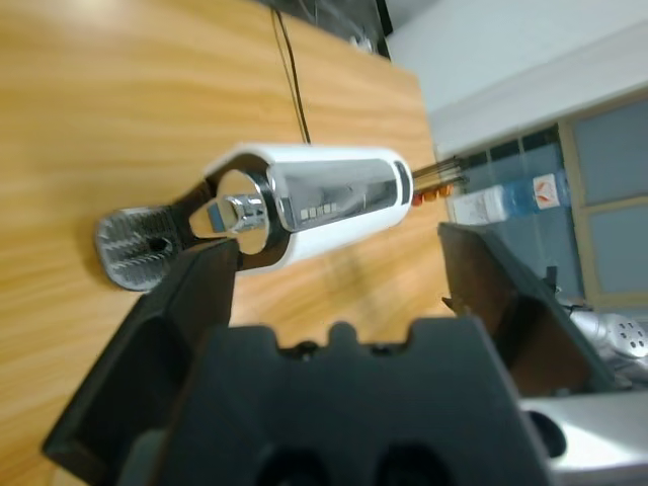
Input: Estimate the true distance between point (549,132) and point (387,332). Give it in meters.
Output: 2.41
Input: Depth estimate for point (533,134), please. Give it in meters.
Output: 2.26
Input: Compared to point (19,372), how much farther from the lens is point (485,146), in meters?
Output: 2.22
